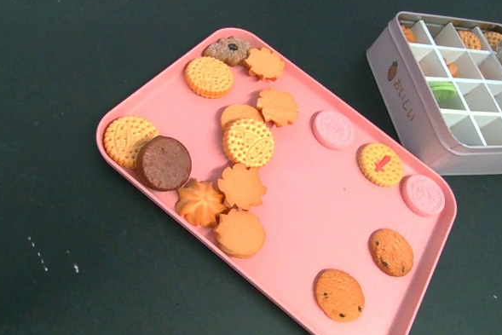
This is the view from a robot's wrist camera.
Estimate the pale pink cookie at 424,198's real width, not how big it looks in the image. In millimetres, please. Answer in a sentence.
Measured across, the pale pink cookie at 424,198 comes to 45 mm.
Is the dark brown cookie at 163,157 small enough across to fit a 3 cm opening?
no
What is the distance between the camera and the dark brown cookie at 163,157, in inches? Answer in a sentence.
From the lens, the dark brown cookie at 163,157 is about 11.5 in away.
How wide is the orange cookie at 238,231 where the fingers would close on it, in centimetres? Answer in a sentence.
For the orange cookie at 238,231, the width is 4.0 cm.
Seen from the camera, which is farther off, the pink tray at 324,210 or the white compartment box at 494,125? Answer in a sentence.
Comparing the pink tray at 324,210 with the white compartment box at 494,125, the object at greater depth is the white compartment box.
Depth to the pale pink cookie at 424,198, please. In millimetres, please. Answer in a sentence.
From the lens, the pale pink cookie at 424,198 is about 364 mm away.
